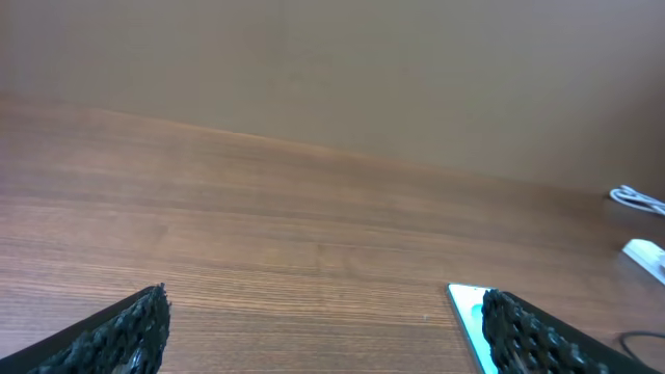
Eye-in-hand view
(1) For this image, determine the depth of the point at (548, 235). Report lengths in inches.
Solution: 21.6 inches
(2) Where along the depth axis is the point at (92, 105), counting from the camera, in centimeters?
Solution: 55.7 centimeters
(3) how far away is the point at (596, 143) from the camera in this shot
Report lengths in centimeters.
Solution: 70.3 centimeters
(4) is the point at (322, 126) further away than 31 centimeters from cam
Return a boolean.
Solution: true
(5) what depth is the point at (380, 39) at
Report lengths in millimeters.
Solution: 548 millimeters
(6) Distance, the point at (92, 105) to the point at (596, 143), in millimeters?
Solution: 970 millimeters
